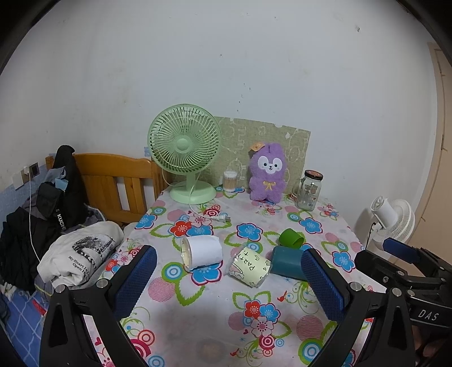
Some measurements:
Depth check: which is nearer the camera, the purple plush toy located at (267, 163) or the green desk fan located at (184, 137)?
green desk fan
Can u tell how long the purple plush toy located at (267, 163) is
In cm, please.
21.5
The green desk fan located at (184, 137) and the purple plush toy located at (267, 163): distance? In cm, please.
31.4
